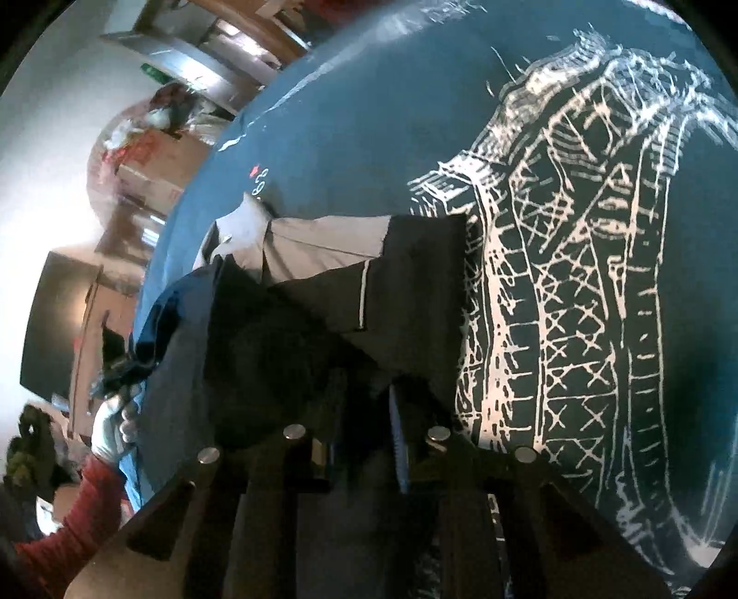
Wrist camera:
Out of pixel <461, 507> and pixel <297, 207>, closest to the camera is pixel <461, 507>.
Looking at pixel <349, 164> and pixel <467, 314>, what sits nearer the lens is pixel <467, 314>.
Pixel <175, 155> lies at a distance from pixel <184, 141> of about 0.15 m.
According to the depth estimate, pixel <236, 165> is 0.46 m from the camera.
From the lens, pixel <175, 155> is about 1.30 m away.
